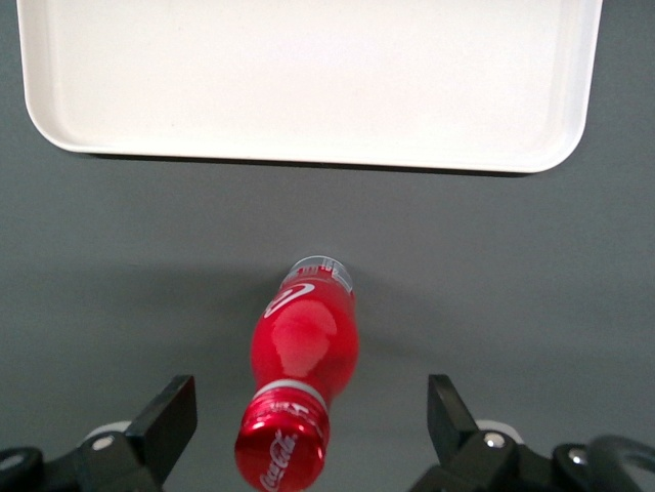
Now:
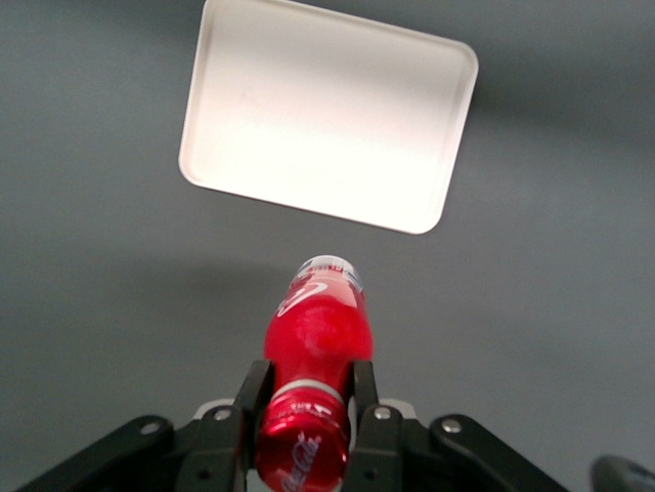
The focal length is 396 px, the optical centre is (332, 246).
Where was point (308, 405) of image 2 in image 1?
moved
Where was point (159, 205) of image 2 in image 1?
[11, 206]
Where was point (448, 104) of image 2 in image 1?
out of view
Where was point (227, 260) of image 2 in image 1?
[166, 291]
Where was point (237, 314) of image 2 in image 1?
[206, 390]
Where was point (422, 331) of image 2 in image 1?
[571, 364]
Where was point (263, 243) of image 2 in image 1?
[228, 245]
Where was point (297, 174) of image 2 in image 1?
[270, 91]
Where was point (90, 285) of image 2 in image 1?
out of view
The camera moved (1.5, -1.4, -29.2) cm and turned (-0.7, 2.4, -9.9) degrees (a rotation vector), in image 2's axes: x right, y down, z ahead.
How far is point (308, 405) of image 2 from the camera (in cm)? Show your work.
Match in image 1: it moved, so can't triangulate
Depth by eye ≈ 12.3 cm
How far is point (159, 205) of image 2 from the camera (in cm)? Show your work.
Match in image 1: (11, 206)
Lens distortion: small
Without the rotation = (11, 206) rotated by (0.7, -2.4, 9.9) degrees = (-5, 141)
Parallax in x = -5 − 159 = -164 px
Pixels from centre = -5 − 332 = -337 px
Depth = (focal length × move right − pixels from centre × move ahead) ÷ parallax = (396 × 1.5 − (-337) × (-29.2)) ÷ (-164) = (594 − 9840.4) ÷ (-164) = -9246.4 ÷ (-164) = 56.4 cm
